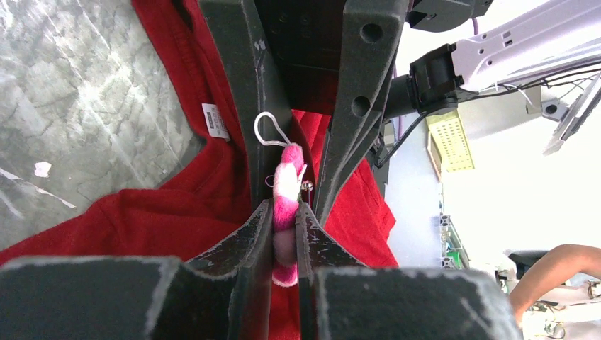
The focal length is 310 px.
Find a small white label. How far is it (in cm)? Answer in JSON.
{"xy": [217, 131], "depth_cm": 21.8}
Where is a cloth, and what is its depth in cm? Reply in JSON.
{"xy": [171, 219], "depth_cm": 16.3}
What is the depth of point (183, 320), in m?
0.040
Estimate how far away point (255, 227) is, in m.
0.105
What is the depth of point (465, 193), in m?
1.045
